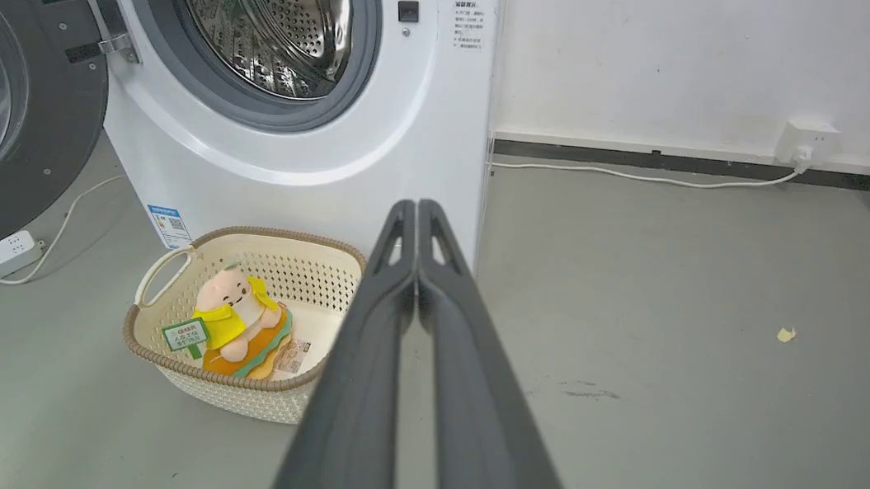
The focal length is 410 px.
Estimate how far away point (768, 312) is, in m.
0.69
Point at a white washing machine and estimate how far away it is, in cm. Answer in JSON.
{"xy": [213, 38], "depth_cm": 62.5}
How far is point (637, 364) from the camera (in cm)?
62.7
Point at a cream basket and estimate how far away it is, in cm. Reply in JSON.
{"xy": [308, 267], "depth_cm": 66.0}
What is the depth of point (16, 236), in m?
0.86
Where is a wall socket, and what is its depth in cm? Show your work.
Pixel: (814, 137)
Opposite edges: (779, 139), (839, 147)
Apparent span = sqrt((839 - 779)**2 + (147 - 139)**2) = 61 px
Real span ~ 12.4 cm
Distance = focal length * real span / apparent span = 410 * 12.4 / 61 = 83.3 cm
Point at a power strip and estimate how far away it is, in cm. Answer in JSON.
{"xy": [11, 255], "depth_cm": 81.1}
